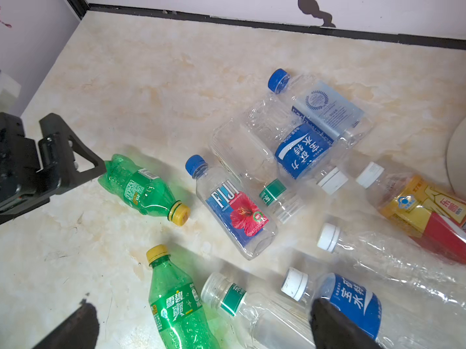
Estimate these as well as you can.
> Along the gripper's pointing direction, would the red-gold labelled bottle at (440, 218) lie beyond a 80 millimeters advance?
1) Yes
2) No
1
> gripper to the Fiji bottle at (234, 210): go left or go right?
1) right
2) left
1
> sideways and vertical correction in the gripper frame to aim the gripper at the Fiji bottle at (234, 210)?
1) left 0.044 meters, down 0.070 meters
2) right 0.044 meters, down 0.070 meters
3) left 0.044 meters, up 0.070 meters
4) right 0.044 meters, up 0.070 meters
2
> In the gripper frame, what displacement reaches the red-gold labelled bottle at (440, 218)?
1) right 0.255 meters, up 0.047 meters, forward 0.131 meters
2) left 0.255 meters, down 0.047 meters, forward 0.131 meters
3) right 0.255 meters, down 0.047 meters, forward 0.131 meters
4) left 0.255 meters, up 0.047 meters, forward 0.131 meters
3
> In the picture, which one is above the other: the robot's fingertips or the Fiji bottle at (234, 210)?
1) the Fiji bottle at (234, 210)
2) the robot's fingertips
1
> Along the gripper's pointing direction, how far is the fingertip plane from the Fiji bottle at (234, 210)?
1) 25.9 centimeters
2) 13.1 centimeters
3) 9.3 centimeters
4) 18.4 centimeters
4
